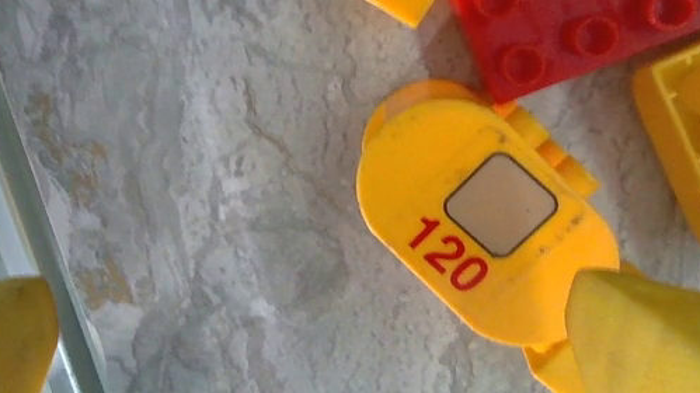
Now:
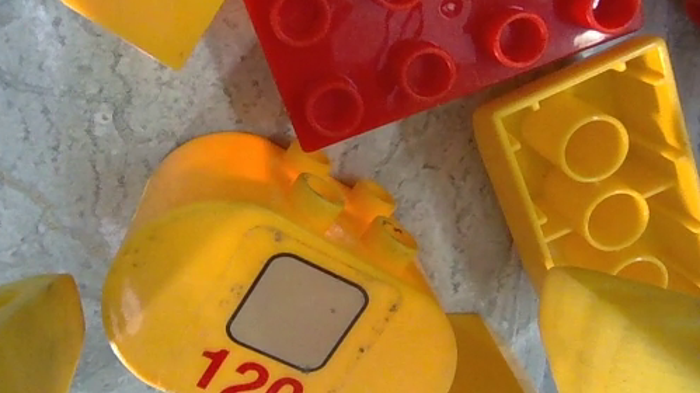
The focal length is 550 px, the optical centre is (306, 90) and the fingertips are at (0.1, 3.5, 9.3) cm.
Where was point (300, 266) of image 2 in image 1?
[512, 167]
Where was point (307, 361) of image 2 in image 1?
[497, 247]
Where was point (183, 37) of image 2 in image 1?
[418, 4]
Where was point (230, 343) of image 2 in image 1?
[444, 216]
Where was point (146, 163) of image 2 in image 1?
[364, 122]
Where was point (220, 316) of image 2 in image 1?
[442, 192]
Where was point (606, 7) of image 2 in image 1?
out of view
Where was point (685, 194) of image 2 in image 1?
out of view
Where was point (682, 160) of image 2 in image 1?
out of view
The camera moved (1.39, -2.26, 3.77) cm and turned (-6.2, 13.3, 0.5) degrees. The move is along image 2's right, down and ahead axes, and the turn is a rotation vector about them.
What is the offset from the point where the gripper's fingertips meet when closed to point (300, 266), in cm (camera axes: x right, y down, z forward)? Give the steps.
In image 1: (512, 167)
Lens distortion: small
Without the rotation = (512, 167) rotated by (6.2, -13.3, -0.5) degrees = (375, 103)
Parallax in y = 103 - 266 = -163 px
Pixels from centre = 103 - 90 = 13 px
Depth = (focal length * move down - pixels from centre * move ahead) / parallax = (550 * (-2.26) - 13 * 3.77) / (-163) = (-1243 - 49.01) / (-163) = -1292.01 / (-163) = 7.9 cm
Right of the camera = (x - centre x) * depth / focal length = (300 - 306) * 7.9 / 550 = -0.1 cm
Down from the camera = (y - centre y) * depth / focal length = (266 - 90) * 7.9 / 550 = 2.5 cm
From the fingertips = (right, down, depth) - fingertips = (-0.1, 2.5, 7.9) - (0.1, 3.5, 9.3) = (-0.2, -1.0, -1.4) cm
Would closing now pinch that exact spot? maybe
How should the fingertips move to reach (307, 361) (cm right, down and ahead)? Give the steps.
In image 1: (497, 247)
Lens distortion: small
Without the rotation = (497, 247) rotated by (6.2, -13.3, -0.5) degrees = (360, 177)
Parallax in y = 177 - 361 = -184 px
Pixels from centre = 177 - 90 = 87 px
Depth = (focal length * move down - pixels from centre * move ahead) / parallax = (550 * (-2.26) - 87 * 3.77) / (-184) = (-1243 - 327.99) / (-184) = -1570.99 / (-184) = 8.5 cm
Right of the camera = (x - centre x) * depth / focal length = (307 - 306) * 8.5 / 550 = 0.0 cm
Down from the camera = (y - centre y) * depth / focal length = (361 - 90) * 8.5 / 550 = 4.2 cm
From the fingertips = (right, down, depth) - fingertips = (0.0, 4.2, 8.5) - (0.1, 3.5, 9.3) = (-0.1, 0.7, -0.8) cm
Would closing now pinch that exact spot? yes
